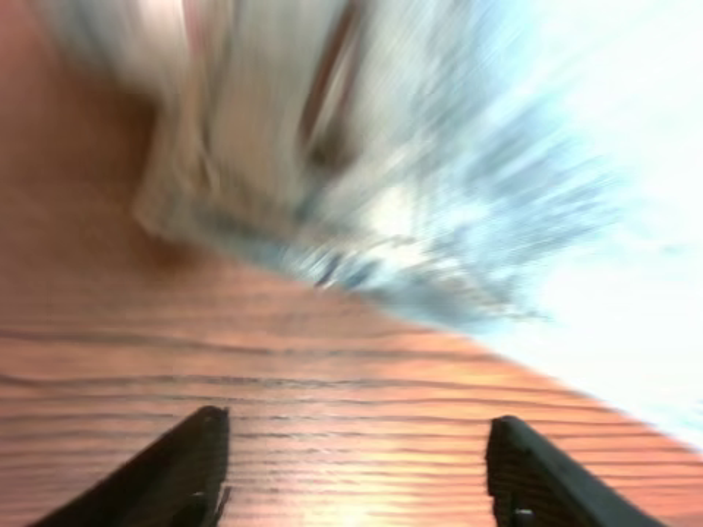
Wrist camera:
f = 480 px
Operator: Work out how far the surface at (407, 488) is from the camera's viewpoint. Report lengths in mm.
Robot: Depth: 154 mm.
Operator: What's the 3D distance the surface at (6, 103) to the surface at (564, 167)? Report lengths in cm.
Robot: Roughly 14 cm.
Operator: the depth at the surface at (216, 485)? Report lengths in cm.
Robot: Around 10 cm.
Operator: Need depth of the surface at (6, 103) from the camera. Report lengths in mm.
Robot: I'd say 107 mm.
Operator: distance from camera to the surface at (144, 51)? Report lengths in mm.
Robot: 109 mm from the camera.
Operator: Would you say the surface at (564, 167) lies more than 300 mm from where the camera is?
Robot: No
